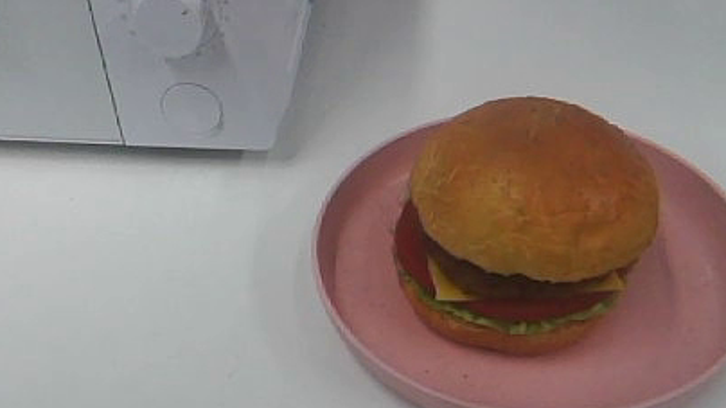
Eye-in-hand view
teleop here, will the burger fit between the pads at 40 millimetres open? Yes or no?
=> No
